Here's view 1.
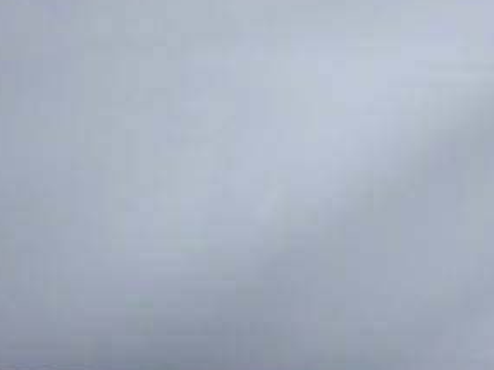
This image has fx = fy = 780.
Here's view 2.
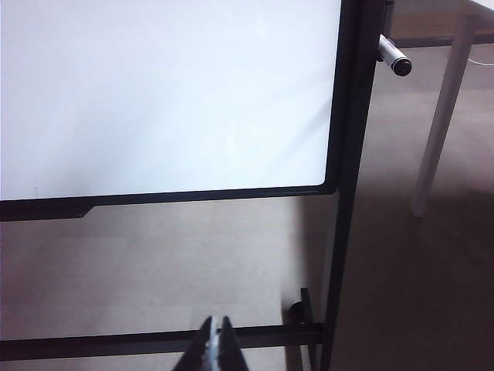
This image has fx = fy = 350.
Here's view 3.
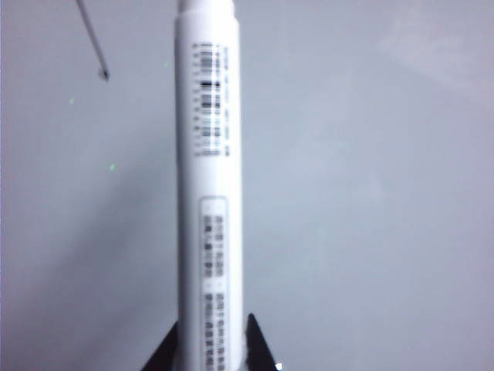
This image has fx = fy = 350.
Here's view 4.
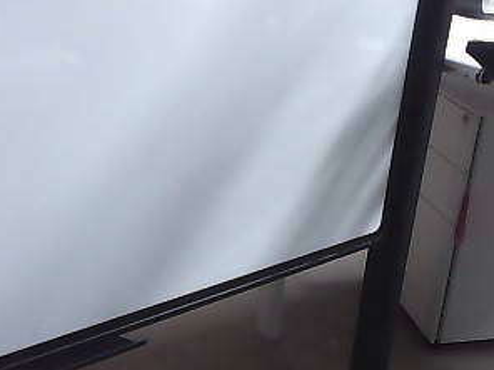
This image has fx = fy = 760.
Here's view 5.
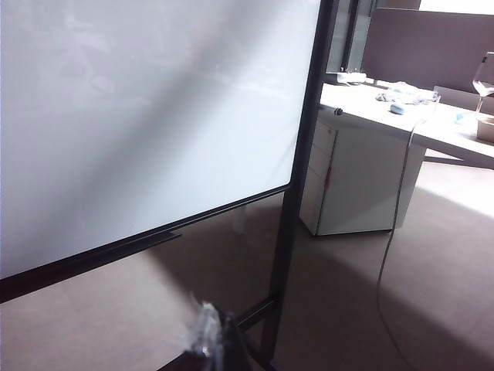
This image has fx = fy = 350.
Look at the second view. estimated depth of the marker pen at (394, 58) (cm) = 34
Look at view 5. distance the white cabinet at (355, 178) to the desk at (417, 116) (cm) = 64
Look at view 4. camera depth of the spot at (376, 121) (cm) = 71
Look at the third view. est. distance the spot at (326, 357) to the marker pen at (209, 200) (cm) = 32
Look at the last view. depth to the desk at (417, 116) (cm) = 118
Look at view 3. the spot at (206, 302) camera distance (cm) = 7
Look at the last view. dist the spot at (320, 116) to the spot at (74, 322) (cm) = 135
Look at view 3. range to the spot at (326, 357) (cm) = 34
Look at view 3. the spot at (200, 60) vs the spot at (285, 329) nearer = spot at (200, 60)
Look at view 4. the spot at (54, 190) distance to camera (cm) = 50
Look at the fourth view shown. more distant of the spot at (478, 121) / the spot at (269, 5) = spot at (478, 121)
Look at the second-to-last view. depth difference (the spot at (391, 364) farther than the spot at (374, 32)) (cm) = 111
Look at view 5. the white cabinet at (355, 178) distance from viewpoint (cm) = 180
